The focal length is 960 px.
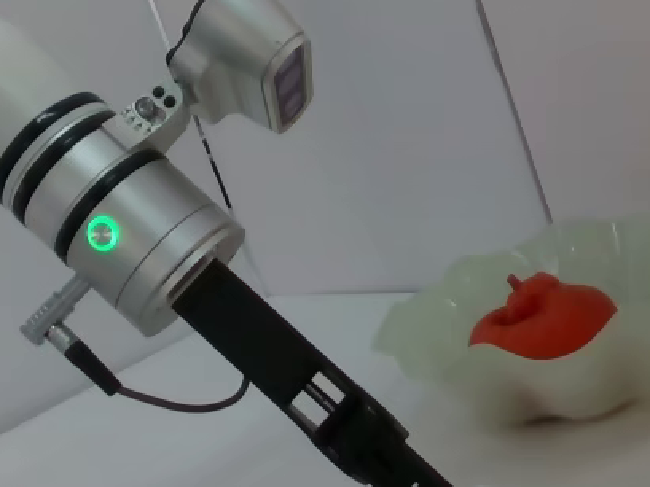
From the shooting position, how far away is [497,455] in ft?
1.598

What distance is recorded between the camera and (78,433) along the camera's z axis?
78.4cm

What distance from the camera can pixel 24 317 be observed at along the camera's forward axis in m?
0.930

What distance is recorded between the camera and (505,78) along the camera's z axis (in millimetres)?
682

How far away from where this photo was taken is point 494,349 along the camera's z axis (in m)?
0.456

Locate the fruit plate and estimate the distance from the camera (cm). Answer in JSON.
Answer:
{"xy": [579, 365], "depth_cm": 43.9}

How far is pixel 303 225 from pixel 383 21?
10.07 inches

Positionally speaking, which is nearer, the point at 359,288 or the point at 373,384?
the point at 373,384

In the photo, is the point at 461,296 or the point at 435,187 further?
the point at 435,187

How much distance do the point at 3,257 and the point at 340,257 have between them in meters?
0.321

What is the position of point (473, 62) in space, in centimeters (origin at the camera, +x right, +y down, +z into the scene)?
(10.8, -13.1, 69.6)

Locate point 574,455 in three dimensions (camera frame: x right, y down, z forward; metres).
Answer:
(0.116, 0.099, 0.459)

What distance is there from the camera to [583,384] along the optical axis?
0.451 metres

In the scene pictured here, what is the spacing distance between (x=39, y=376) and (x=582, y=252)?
558mm

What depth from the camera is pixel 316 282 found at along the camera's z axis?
963mm

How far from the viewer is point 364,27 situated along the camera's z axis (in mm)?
768

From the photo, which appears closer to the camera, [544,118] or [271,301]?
[544,118]

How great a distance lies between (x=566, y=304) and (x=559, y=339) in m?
0.022
